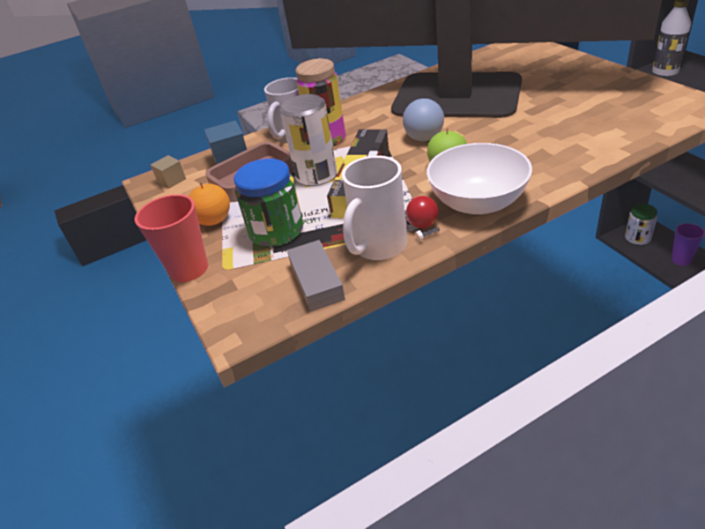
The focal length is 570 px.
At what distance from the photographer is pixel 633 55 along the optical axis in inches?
58.46

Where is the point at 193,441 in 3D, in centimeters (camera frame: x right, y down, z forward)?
(-41.6, 46.3, 149.5)

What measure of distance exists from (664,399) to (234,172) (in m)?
0.734

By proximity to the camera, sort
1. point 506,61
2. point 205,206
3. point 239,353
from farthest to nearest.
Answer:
point 506,61 → point 205,206 → point 239,353

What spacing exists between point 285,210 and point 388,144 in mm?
259

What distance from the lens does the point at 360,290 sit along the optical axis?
0.687 m

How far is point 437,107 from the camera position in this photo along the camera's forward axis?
900 mm

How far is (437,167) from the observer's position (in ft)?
2.628

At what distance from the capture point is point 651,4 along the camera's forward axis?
33.89 inches

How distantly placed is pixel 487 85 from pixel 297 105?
0.408 metres

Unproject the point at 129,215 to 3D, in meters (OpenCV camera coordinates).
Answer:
(-0.833, -0.182, 2.129)

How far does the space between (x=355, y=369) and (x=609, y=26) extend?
105.1 centimetres

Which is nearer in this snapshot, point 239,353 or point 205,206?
point 239,353

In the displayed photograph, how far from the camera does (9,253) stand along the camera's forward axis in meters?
2.281

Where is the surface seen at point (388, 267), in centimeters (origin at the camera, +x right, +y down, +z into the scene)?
(4.4, 0.4, 71.2)

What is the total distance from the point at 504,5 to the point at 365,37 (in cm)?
24.4

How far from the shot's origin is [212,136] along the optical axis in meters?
0.931

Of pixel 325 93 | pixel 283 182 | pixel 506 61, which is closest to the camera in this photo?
pixel 283 182

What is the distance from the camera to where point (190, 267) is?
729 mm

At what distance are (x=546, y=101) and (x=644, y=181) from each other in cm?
79.6

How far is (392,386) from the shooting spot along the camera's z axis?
5.063 feet

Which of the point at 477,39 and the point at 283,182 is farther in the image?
the point at 477,39
